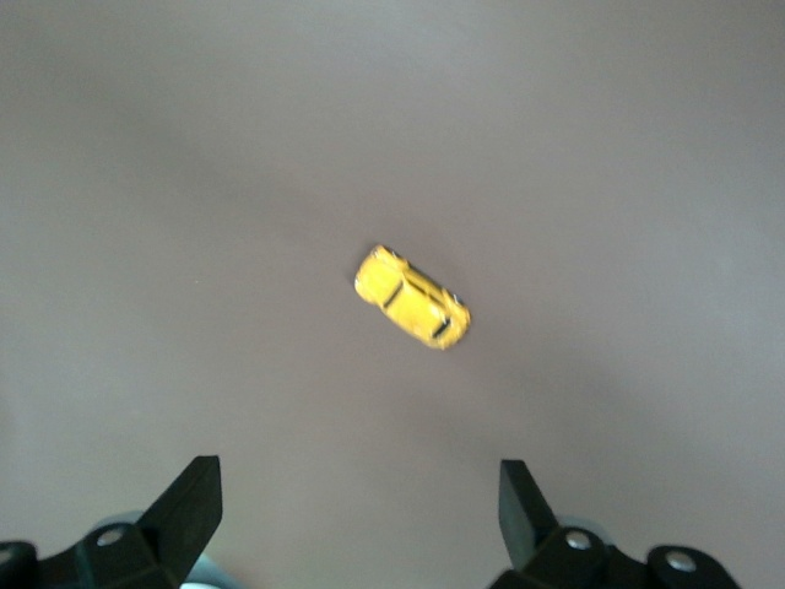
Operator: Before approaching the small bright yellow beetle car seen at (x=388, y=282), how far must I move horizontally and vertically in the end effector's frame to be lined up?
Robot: right by 0.7 centimetres; up by 4.3 centimetres
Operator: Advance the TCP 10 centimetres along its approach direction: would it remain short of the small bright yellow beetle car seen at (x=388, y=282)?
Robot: yes
